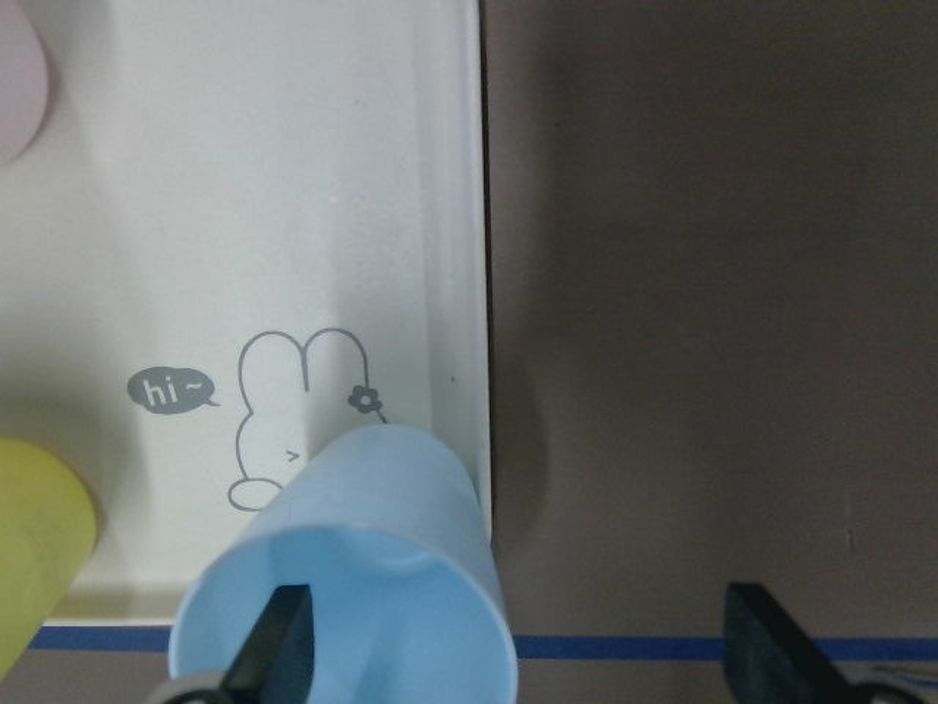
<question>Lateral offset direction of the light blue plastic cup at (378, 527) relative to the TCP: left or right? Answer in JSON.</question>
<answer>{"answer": "left"}</answer>
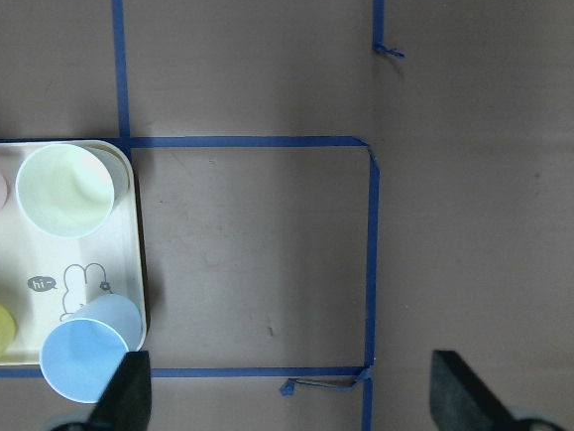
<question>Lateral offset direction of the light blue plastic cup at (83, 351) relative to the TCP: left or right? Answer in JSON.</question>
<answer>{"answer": "left"}</answer>
